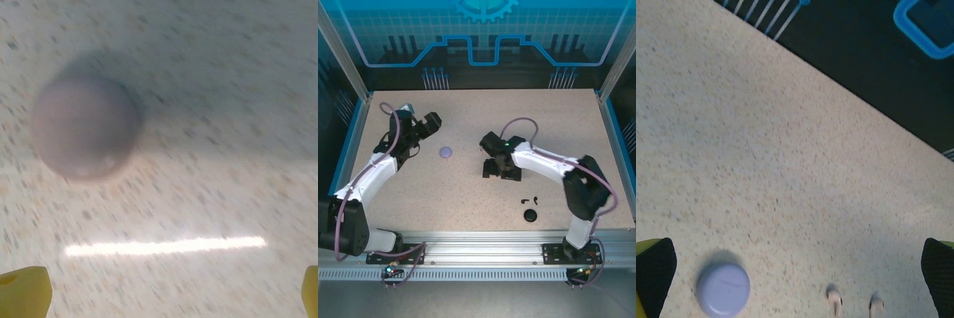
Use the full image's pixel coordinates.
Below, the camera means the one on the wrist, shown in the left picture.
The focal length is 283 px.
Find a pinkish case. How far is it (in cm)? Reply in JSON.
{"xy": [85, 137], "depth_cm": 12.0}
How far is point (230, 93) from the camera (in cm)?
13.1
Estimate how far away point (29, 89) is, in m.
0.137
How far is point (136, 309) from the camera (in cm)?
16.7
